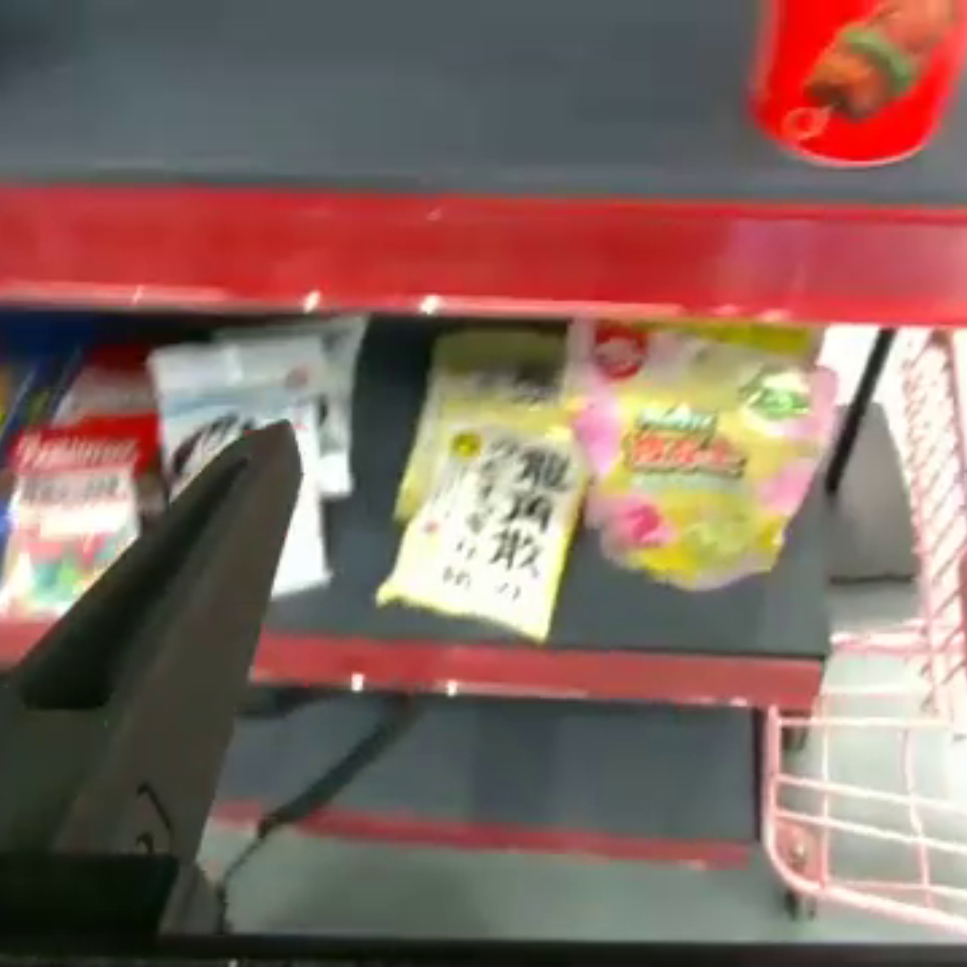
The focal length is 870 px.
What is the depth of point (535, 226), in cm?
29.2
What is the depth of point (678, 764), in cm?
99.7
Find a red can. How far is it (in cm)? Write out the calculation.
Pixel: (863, 57)
Edges: (756, 83), (957, 83)
Apparent size = 957 - 756 = 201 px
Real size ≈ 6.3 cm
Depth = focal length * real size / apparent size = 870 * 6.3 / 201 = 27.3 cm
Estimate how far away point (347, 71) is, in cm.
32.6
